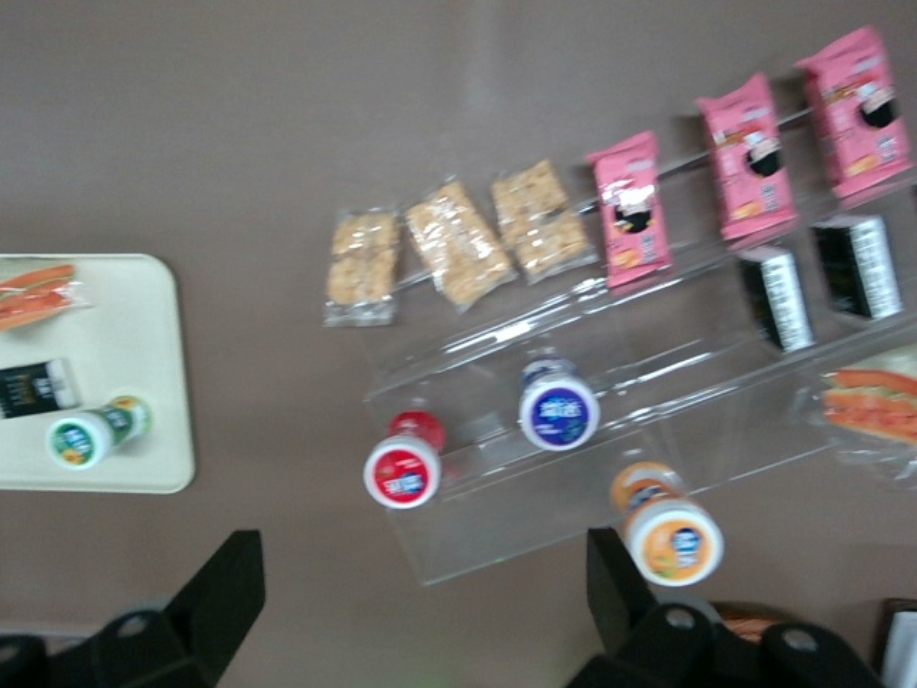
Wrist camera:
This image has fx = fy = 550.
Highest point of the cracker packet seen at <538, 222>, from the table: 0.06 m
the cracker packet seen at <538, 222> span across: 0.07 m
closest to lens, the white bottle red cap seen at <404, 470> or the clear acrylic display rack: the white bottle red cap
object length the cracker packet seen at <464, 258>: 0.11 m
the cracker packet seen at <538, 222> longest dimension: 0.10 m
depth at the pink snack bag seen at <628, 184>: 0.46 m
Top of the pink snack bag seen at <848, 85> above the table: 0.06 m
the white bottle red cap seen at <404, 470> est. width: 0.05 m
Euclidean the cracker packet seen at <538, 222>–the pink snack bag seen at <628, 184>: 0.08 m
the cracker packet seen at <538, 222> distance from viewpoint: 0.50 m
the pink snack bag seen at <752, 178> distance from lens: 0.46 m
